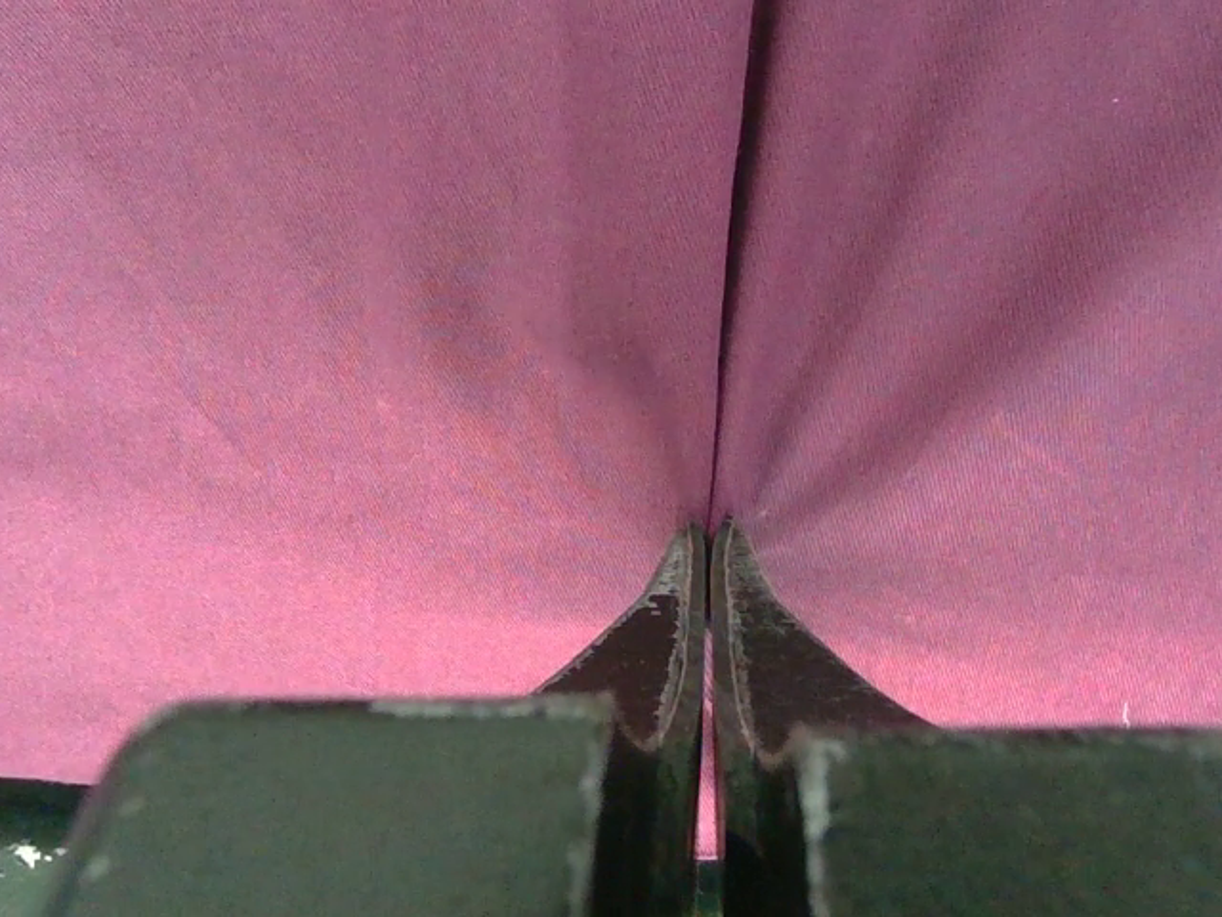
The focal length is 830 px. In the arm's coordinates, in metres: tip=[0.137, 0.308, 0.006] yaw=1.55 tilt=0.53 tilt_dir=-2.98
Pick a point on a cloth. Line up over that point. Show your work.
Cloth: pixel (337, 400)
Spot straight below the gripper: (708, 552)
Gap right in the picture ~ -0.066 m
Gap up in the picture ~ 0.028 m
Picture right, in the arm's axes = (cos(yaw), sin(yaw)) = (cos(1.55), sin(1.55)) = (0.021, 1.000)
Picture up, in the arm's axes = (-sin(yaw), cos(yaw)) = (-1.000, 0.021)
Move = gap right * picture right + gap up * picture up = -0.066 * (0.021, 1.000) + 0.028 * (-1.000, 0.021) = (-0.029, -0.065) m
New position = tip + move = (0.137, 0.308) + (-0.029, -0.065) = (0.108, 0.243) m
Distance to move = sqrt((-0.029)**2 + (-0.065)**2) = 0.071 m
Lined up before the move (within 0.02 m)? 0.071 >= 0.02, so no
